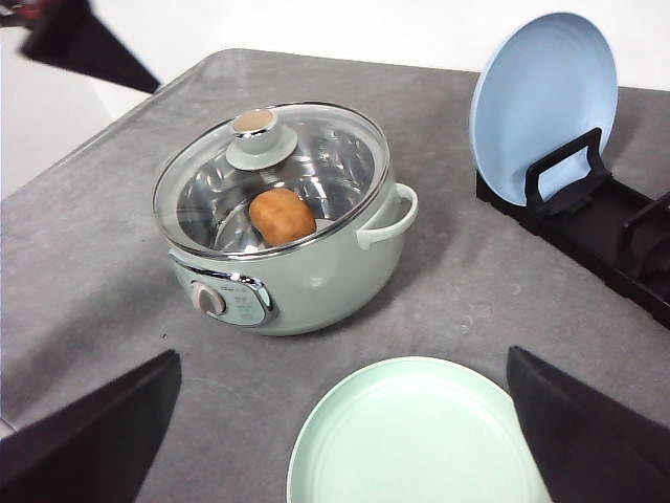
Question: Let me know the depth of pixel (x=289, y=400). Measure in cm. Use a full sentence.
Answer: Looking through the camera, pixel (x=289, y=400) is about 44.9 centimetres away.

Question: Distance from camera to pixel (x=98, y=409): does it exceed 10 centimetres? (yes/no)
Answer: No.

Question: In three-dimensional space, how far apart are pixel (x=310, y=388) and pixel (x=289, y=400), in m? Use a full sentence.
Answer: Between pixel (x=310, y=388) and pixel (x=289, y=400), the distance is 0.023 metres.

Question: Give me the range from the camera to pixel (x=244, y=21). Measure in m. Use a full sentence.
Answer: Seen from the camera, pixel (x=244, y=21) lies at a depth of 1.006 metres.

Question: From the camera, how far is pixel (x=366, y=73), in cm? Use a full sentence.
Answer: The distance between the lens and pixel (x=366, y=73) is 86.8 centimetres.

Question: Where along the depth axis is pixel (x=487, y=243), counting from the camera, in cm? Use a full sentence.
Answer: Seen from the camera, pixel (x=487, y=243) lies at a depth of 53.8 centimetres.

